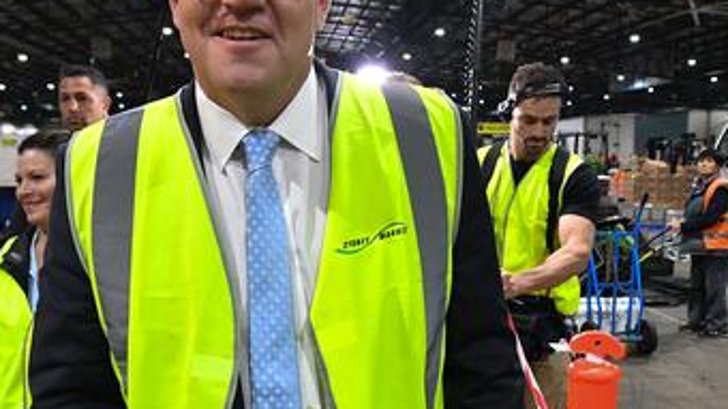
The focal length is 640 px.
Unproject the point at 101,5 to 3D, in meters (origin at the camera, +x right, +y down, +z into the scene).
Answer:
(-8.80, -6.66, 20.66)

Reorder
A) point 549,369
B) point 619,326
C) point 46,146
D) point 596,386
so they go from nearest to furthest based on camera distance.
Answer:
point 596,386 < point 46,146 < point 549,369 < point 619,326

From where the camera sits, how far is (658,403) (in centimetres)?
531

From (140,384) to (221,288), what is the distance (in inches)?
8.1

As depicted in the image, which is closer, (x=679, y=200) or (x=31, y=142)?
(x=31, y=142)

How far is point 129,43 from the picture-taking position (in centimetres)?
2770

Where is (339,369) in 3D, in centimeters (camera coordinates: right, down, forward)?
(-4, 26, 103)

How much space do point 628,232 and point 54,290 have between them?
7.42 m

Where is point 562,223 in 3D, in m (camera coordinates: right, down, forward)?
(0.87, 0.08, 2.92)

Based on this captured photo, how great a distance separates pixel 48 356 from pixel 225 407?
0.34 metres

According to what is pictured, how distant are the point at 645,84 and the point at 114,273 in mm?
29909

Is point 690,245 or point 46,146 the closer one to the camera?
point 46,146

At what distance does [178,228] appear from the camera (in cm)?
104

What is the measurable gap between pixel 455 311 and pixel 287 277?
0.32m

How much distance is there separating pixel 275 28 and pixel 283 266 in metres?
0.39

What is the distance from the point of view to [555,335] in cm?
304

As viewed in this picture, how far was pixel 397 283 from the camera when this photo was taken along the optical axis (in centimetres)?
107

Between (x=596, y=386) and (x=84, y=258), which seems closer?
(x=84, y=258)

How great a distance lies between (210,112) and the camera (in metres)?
1.12

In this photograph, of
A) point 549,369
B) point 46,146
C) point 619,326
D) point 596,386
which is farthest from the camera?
point 619,326

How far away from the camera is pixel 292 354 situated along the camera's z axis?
1050 millimetres

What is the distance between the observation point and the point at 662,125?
99.4 feet

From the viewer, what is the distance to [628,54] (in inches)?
1044
